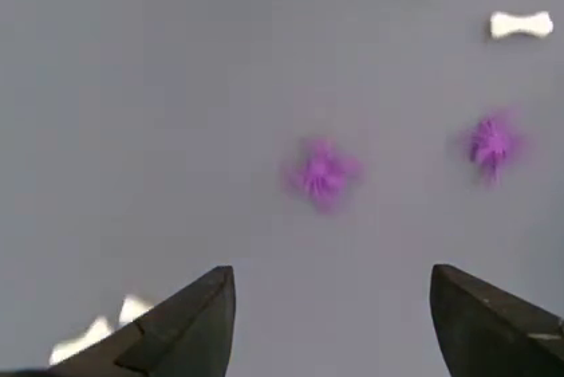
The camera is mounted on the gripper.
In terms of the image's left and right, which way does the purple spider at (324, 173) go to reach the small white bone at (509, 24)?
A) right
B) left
A)
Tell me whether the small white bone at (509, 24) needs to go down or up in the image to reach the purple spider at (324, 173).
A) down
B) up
A)
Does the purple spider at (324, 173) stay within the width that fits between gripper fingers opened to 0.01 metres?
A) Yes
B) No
B)
